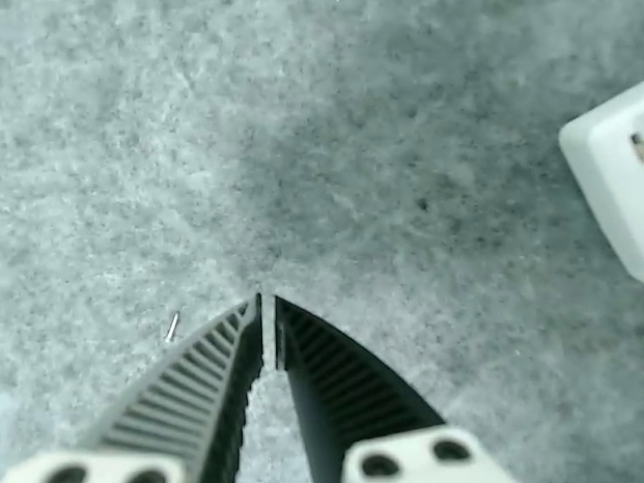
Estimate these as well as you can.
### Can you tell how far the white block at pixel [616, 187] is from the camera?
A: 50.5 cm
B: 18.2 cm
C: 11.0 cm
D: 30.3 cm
C

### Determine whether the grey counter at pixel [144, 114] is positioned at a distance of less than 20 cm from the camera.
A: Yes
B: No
A

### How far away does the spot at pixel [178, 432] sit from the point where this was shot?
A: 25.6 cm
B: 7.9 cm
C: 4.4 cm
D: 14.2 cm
B

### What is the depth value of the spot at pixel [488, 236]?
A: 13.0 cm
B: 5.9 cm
A

